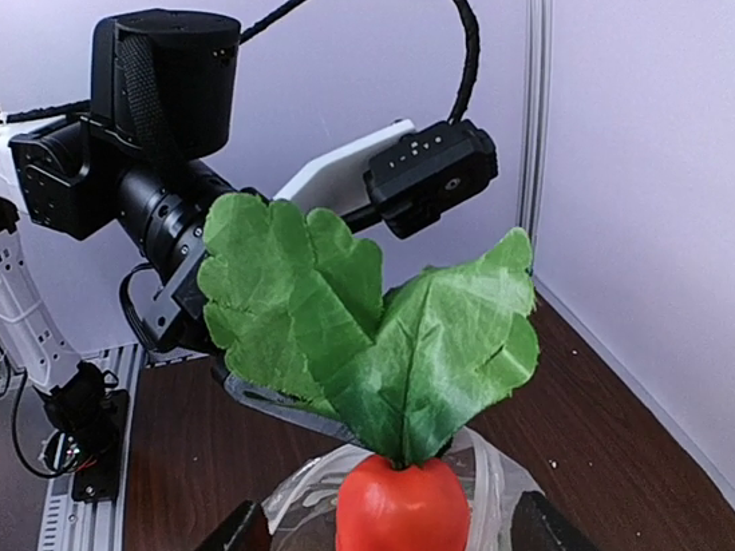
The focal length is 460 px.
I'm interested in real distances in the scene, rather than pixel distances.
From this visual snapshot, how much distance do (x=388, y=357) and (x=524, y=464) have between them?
0.459m

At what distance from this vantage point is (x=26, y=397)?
613 millimetres

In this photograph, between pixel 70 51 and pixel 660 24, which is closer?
pixel 660 24

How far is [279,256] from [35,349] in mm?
452

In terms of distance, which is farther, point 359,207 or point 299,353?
point 359,207

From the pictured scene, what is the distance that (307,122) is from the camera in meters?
0.619

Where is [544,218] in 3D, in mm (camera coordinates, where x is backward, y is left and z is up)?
(-773, -318, 103)

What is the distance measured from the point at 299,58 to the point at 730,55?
0.536 metres

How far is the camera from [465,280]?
11.5 centimetres

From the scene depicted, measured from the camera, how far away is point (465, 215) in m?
0.777

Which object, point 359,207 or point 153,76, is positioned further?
point 359,207

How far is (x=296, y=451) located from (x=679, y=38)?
2.266 ft

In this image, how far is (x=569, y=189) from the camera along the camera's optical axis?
0.684m

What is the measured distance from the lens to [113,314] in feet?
2.296

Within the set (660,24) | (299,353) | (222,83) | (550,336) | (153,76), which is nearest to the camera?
(299,353)

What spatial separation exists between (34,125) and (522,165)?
2.386 ft

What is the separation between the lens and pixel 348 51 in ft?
1.906

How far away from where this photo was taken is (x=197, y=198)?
0.192 metres

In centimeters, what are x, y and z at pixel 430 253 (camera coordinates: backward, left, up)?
(-78.9, -11.0, 3.9)

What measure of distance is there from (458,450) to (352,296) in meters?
0.064

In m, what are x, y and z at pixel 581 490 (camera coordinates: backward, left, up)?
(-0.448, -0.248, -0.251)

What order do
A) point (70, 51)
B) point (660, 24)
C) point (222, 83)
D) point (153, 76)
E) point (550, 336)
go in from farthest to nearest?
point (550, 336)
point (70, 51)
point (660, 24)
point (222, 83)
point (153, 76)

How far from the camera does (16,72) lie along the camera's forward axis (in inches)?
17.68
